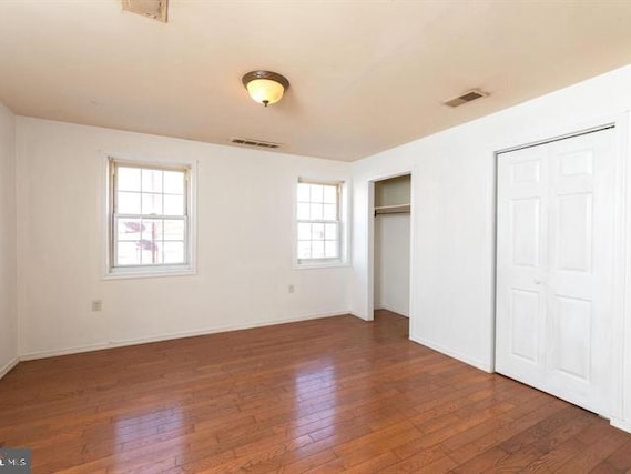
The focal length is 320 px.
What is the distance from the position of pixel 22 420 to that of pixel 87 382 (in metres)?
0.57

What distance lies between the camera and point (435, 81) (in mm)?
2405

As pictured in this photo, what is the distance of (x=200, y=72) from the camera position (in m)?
2.26

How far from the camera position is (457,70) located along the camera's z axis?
2.24 m

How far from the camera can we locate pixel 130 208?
3.72m

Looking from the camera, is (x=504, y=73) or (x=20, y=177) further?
(x=20, y=177)

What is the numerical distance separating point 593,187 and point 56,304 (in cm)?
499

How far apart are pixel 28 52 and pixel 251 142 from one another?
2256mm

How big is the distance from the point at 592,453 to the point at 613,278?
1.13 meters

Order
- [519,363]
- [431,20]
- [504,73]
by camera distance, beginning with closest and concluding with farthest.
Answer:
[431,20], [504,73], [519,363]

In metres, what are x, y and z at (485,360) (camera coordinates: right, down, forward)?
(1.63, 1.19, 3.10)

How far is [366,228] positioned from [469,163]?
1820 millimetres

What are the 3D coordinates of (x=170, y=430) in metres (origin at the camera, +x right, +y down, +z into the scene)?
(-0.97, 1.28, 2.09)

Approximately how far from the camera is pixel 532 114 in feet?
8.88

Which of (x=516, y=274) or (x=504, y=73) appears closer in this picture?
(x=504, y=73)

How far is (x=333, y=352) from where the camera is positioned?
3.51 metres

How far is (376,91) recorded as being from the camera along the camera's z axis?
2.58 metres

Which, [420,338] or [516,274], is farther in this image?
[420,338]

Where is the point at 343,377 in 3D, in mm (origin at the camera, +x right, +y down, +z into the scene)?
(249, 1279, 2893)

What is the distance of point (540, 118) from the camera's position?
8.72 ft

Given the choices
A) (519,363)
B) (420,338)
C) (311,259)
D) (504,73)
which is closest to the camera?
(504,73)

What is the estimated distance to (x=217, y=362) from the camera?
10.5ft

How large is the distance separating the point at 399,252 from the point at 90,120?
4426 mm
